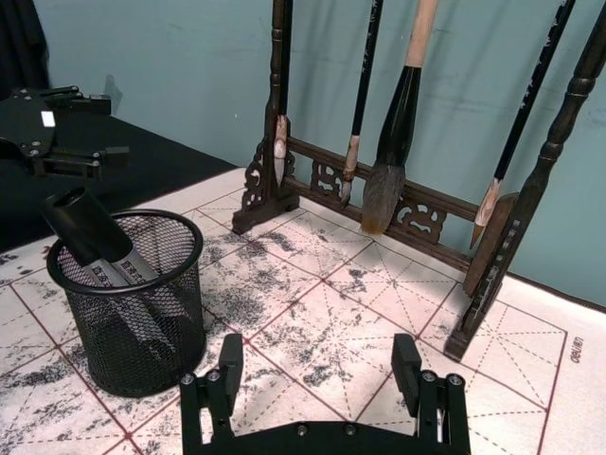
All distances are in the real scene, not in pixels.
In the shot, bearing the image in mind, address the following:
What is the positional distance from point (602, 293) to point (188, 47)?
0.608m

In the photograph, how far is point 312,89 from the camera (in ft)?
1.535

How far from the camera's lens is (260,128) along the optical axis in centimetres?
54.2

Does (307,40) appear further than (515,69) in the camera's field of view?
Yes

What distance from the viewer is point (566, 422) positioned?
25.4 cm

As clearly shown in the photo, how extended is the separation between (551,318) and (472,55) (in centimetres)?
25.6

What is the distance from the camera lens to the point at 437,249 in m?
0.320

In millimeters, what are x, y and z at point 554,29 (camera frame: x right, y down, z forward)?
(144, -112, 210)

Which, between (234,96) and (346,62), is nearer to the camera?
(346,62)

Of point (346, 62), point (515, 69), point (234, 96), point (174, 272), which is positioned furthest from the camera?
point (234, 96)

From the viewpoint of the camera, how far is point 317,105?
473 mm

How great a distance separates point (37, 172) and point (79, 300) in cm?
14.5

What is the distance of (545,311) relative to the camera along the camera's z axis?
34.9cm

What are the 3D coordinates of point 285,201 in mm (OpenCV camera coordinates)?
(-19, -32, 460)

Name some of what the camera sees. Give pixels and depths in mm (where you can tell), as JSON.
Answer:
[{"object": "black wire-mesh pen holder", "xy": [133, 314]}, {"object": "tall dark wooden brush rack", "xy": [432, 201], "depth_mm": 308}]

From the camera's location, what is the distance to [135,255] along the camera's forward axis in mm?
232

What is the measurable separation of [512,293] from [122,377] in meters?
0.351

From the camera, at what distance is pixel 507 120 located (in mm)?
354
